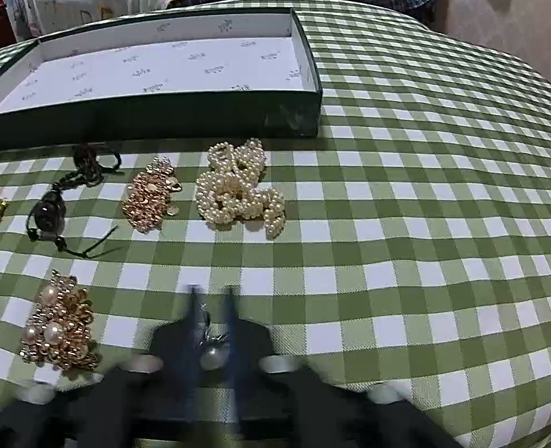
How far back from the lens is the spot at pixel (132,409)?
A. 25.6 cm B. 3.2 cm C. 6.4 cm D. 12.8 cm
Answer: C.
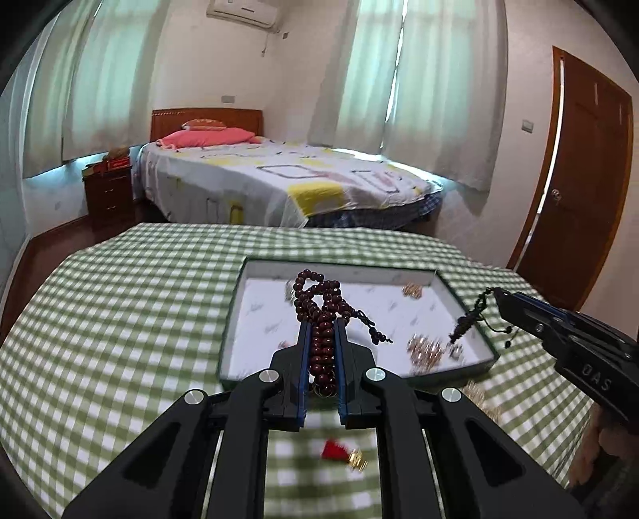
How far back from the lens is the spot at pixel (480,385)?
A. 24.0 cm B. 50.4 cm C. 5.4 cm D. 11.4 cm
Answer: A.
